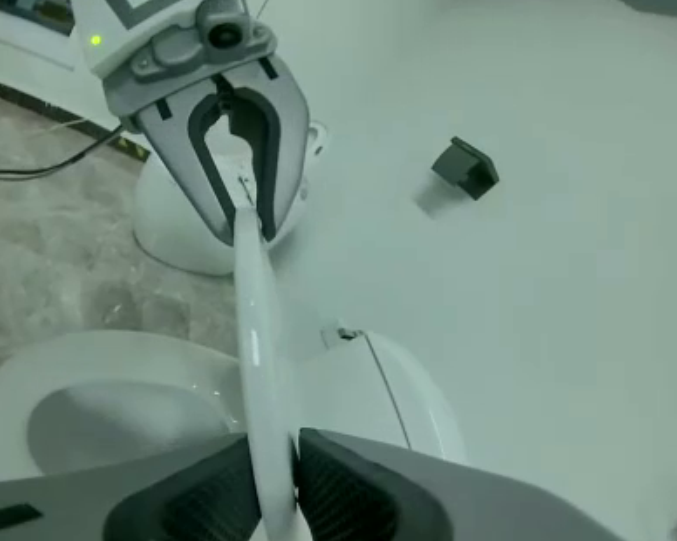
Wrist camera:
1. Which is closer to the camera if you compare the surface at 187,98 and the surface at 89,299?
The surface at 187,98
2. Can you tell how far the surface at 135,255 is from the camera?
34.2 inches
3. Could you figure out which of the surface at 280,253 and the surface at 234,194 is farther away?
The surface at 280,253
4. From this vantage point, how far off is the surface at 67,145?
34.6 inches
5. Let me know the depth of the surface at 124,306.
27.7 inches
